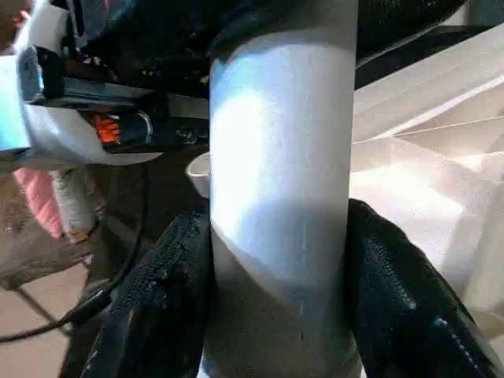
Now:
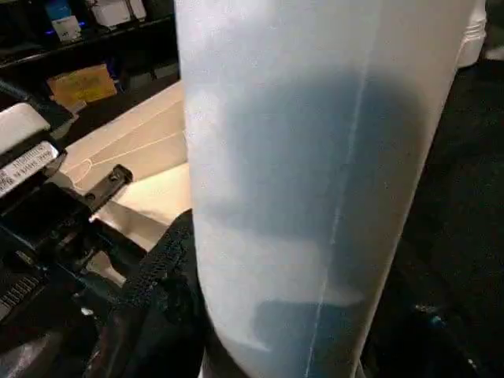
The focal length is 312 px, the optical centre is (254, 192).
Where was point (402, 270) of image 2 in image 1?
on the gripper
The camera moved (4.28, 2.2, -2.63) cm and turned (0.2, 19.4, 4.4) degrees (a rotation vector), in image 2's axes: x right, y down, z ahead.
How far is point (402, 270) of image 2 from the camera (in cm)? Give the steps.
Same point in image 1: it moves with the camera, so can't triangulate
Depth by eye ~ 7.0 cm
